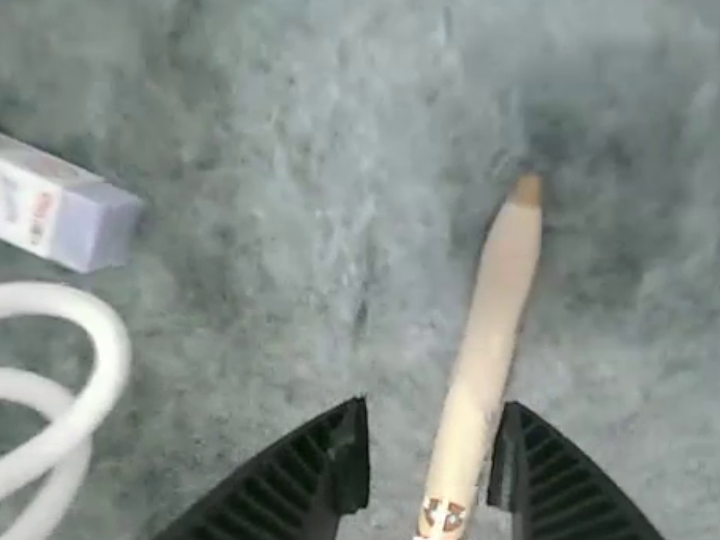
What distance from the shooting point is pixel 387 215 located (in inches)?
5.97

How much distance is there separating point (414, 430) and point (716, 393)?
0.065 meters

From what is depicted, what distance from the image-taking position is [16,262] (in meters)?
0.174

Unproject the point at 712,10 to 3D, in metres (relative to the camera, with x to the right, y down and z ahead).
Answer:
(0.066, -0.049, 0.132)

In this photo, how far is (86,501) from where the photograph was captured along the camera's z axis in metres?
0.180

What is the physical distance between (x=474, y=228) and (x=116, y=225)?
0.076 metres

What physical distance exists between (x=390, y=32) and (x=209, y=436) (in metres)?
0.099

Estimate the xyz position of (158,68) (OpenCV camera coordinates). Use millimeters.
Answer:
(-42, -43, 159)

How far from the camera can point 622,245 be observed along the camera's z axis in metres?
0.141

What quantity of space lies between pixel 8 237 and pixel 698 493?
0.505ft

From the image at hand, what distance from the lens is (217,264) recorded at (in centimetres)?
16.2

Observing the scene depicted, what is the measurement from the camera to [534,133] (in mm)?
142

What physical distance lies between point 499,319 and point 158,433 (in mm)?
86

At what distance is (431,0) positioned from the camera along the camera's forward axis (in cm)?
14.4

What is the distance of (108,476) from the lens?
17.8cm

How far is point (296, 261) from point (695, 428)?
9.2 centimetres

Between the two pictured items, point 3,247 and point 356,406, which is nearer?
point 356,406

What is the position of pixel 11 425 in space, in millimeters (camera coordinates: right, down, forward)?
(-84, 38, 181)

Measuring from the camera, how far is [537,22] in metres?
0.140
